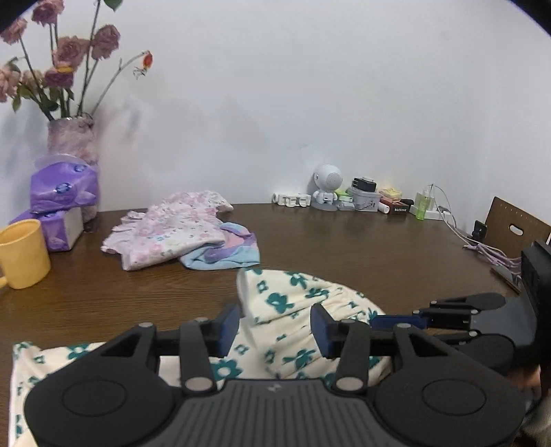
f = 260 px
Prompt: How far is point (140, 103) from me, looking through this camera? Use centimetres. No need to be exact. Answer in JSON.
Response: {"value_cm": 48}

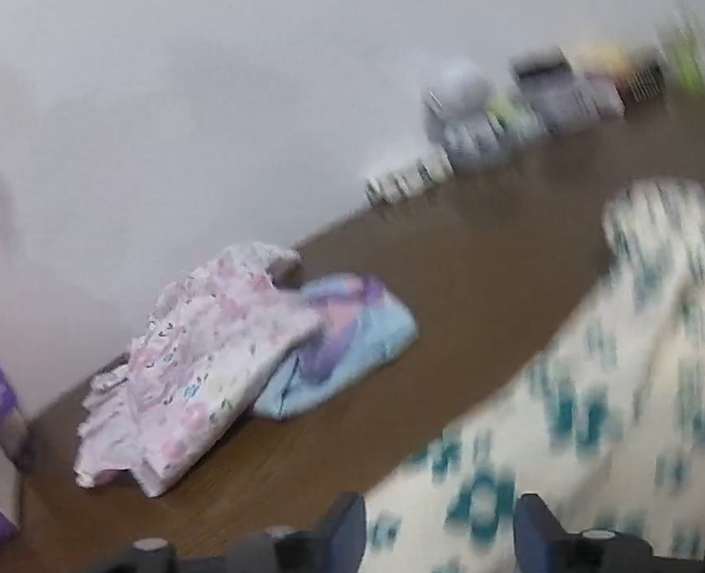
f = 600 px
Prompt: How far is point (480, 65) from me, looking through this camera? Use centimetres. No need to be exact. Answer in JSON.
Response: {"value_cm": 79}

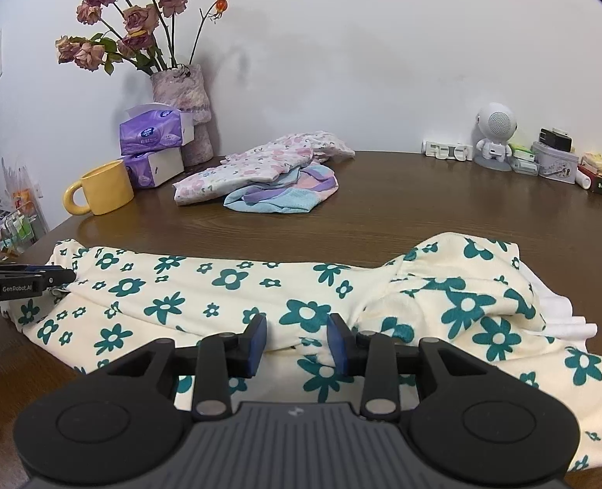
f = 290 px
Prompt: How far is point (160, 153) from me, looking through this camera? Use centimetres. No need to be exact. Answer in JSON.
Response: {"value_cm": 51}

